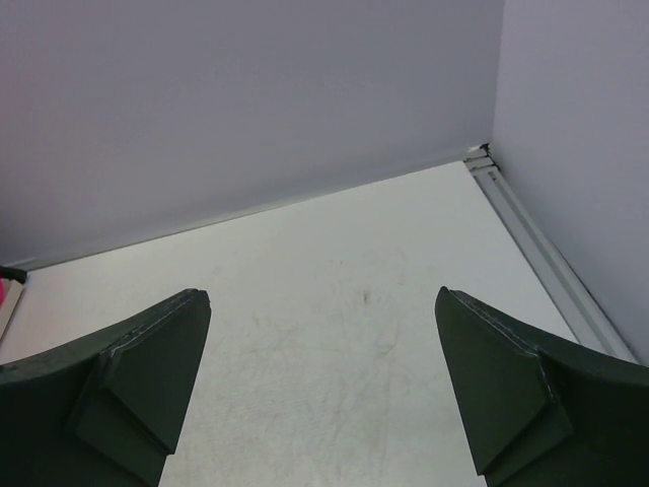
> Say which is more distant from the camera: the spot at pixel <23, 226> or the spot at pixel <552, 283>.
spot at pixel <23, 226>
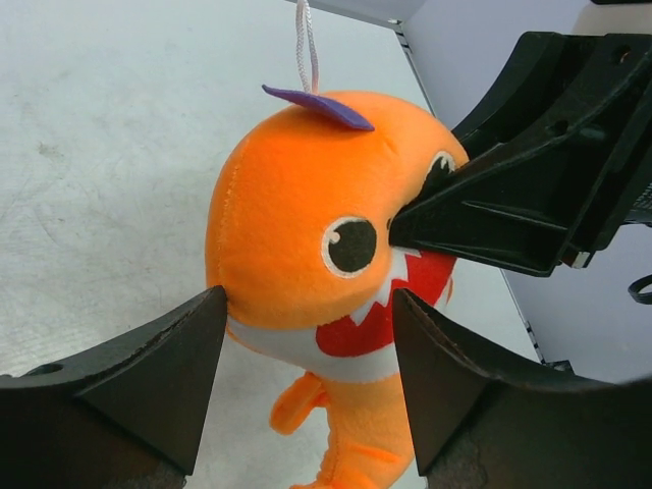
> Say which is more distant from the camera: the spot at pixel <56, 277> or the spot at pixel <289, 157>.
spot at pixel <56, 277>
